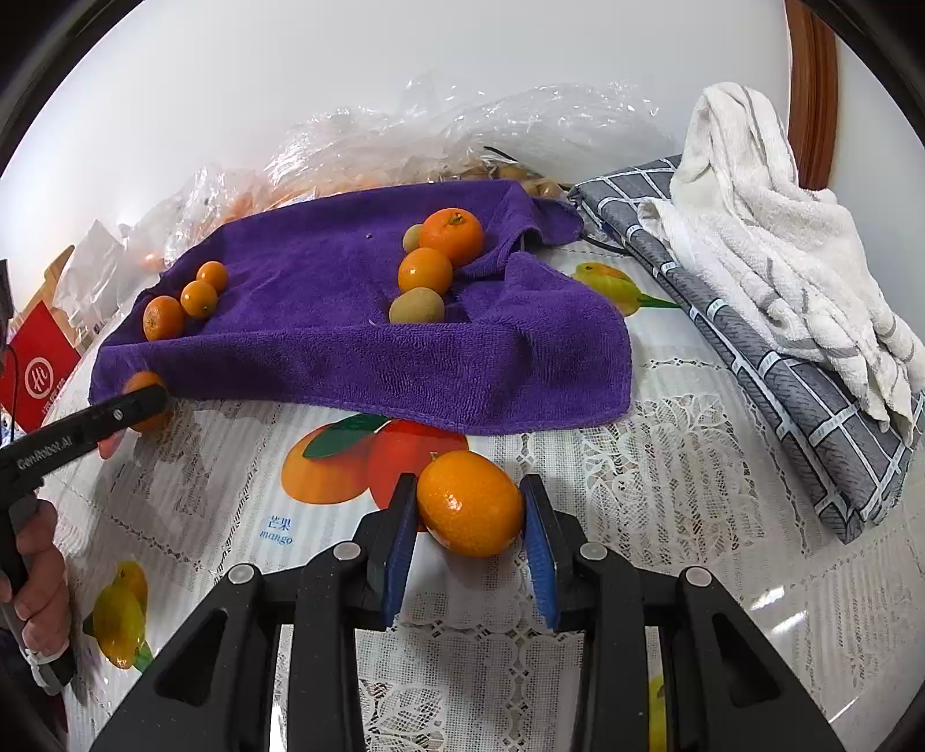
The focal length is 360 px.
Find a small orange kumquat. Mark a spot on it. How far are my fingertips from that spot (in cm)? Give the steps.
Where the fingertips would meet: pixel (473, 491), depth: about 12.9 cm
Small orange kumquat: pixel (470, 505), depth: about 9.7 cm
Forward = object depth - fingertip depth = 9.7 - 12.9 = -3.2 cm
Right of the fingertips: about -0.1 cm
Down from the fingertips: about -0.5 cm
Distance = sqrt(forward^2 + right^2 + down^2) = sqrt((-3.2)^2 + (-0.1)^2 + (-0.5)^2) = 3.2 cm
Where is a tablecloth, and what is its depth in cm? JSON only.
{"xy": [665, 463], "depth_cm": 12.8}
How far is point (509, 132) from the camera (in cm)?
24.8
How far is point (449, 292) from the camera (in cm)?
20.3
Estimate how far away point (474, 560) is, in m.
0.11
